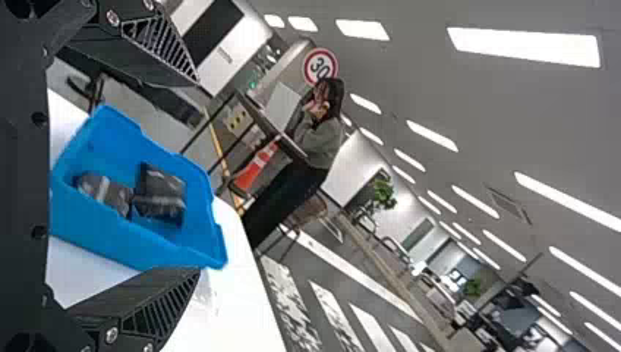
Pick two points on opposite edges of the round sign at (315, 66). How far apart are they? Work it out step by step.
Physical span ≈ 39.3 cm
Edge pixels: (303, 66), (337, 66)
Apparent span = 337 − 303 = 34 px
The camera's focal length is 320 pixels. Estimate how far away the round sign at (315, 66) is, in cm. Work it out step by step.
Distance = focal length × physical span / apparent span = 320 × 39.3 / 34 = 369.9 cm
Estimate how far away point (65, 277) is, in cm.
32.7
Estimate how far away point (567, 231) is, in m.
4.144
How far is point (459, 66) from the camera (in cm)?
330.4
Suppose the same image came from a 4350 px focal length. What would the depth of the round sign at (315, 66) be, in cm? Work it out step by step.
Distance = focal length × physical span / apparent span = 4350 × 39.3 / 34 = 5028.1 cm
